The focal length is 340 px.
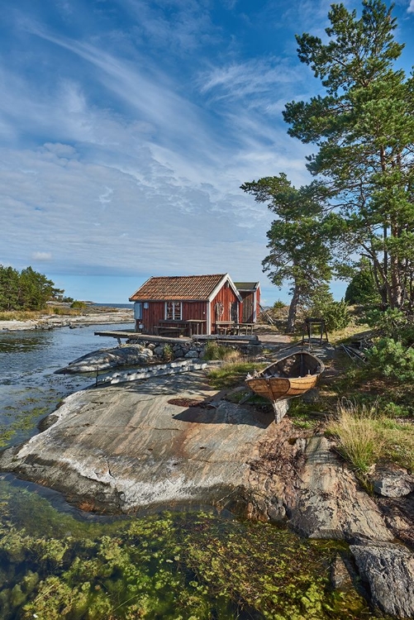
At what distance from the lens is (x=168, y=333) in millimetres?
26734

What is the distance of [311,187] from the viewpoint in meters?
12.9

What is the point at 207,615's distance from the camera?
4422 mm

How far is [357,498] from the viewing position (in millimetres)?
6352

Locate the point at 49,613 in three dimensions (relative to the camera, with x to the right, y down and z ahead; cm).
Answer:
(-204, 393, 443)

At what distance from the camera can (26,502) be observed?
6.86 metres

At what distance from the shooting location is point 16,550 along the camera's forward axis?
5.48 metres

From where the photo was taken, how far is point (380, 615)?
4.39 meters

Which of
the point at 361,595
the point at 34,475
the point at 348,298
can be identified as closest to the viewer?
the point at 361,595

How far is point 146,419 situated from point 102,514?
3682 millimetres

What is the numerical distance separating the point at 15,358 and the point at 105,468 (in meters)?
20.1

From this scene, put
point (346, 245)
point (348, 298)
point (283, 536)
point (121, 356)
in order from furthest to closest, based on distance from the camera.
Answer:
point (348, 298)
point (121, 356)
point (346, 245)
point (283, 536)

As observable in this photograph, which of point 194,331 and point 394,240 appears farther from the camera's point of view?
point 194,331

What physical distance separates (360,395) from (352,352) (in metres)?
5.86

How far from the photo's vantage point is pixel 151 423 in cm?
978

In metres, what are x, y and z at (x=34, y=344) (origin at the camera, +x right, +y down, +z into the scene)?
(-16.25, 3.23, 32.22)

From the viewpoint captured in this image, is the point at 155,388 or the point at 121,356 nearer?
the point at 155,388

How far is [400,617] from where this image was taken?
4348mm

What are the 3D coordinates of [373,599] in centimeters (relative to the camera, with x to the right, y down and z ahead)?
(221, 383, 453)

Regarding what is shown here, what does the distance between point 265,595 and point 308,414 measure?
5609 mm

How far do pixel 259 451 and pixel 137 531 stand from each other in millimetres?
3303

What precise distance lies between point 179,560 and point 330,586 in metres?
2.20

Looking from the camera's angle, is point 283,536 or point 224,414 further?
point 224,414
